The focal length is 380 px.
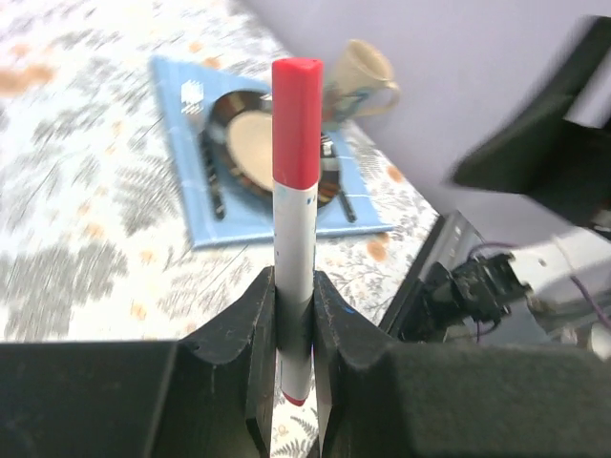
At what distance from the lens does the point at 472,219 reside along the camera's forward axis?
807 millimetres

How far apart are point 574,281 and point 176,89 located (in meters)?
0.794

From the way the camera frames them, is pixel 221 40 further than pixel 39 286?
Yes

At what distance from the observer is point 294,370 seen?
0.433 ft

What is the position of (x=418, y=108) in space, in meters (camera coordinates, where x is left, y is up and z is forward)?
(-0.238, 0.245, 0.735)

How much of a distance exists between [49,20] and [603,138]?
0.647m

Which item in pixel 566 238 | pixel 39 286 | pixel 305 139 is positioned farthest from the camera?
pixel 566 238

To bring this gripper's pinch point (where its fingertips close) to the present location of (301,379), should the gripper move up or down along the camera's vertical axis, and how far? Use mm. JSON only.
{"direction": "down", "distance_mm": 35}

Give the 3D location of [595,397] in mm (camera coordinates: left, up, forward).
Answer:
(-25, -14, 31)

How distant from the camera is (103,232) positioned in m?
0.400

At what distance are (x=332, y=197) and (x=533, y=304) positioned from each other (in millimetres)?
527

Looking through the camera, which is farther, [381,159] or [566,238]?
[381,159]

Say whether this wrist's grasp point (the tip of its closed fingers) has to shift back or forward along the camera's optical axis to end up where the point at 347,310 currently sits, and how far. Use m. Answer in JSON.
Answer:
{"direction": "back", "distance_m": 0.052}

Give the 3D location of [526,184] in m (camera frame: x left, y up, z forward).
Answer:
(-0.142, 0.030, 0.230)

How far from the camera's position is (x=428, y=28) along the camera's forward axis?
0.657 m

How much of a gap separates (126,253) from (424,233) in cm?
52.6

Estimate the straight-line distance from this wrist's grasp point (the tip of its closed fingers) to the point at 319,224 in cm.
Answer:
42.2

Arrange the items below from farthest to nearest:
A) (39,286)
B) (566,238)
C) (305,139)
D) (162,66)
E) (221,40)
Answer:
(221,40) → (162,66) → (566,238) → (39,286) → (305,139)

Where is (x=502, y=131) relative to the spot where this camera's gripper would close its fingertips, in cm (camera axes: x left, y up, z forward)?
(-11.1, 7.2, 4.9)

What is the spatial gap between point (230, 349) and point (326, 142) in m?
0.604

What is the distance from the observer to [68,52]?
502mm

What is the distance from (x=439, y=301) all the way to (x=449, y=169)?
0.318m

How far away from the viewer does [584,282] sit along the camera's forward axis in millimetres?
714

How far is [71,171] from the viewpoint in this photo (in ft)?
1.367

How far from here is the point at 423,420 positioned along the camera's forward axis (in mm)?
30

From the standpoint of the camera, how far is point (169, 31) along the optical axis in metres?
0.637

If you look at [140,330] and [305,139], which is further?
[140,330]
